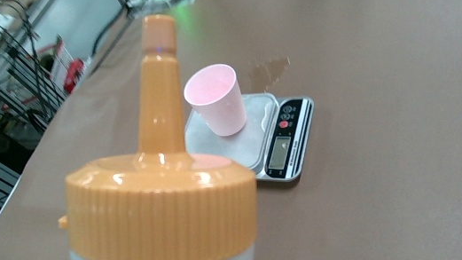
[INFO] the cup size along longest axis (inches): 4.1
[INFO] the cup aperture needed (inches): 2.5
